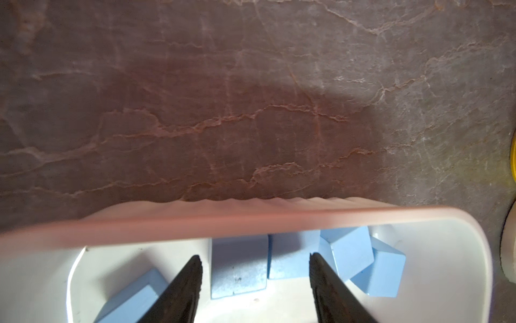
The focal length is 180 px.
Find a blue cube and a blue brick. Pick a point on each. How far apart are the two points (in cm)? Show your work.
Blue cube: pixel (379, 279), depth ~ 12.5 cm
Blue brick: pixel (239, 255), depth ~ 9.4 cm
Difference in the image plane ~ 9.9 cm
Depth difference = 12.5 - 9.4 = 3.1 cm
Total distance = sqrt(difference in the image plane**2 + depth difference**2) = sqrt(9.9**2 + 3.1**2) = 10.4 cm
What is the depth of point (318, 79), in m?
0.137
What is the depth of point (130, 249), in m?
0.104
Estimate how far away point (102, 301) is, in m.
0.102
